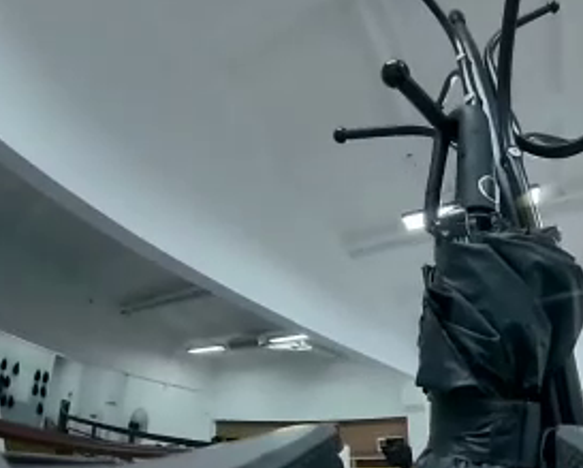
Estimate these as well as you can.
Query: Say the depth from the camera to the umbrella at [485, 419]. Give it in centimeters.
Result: around 12.7 centimeters
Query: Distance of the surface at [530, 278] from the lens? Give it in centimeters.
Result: around 13.2 centimeters
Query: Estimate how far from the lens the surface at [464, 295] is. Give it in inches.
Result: around 5.9 inches
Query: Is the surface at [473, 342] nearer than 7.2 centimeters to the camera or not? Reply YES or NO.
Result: NO
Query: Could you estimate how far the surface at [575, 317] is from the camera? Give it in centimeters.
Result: around 11.7 centimeters
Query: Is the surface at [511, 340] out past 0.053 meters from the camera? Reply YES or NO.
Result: YES
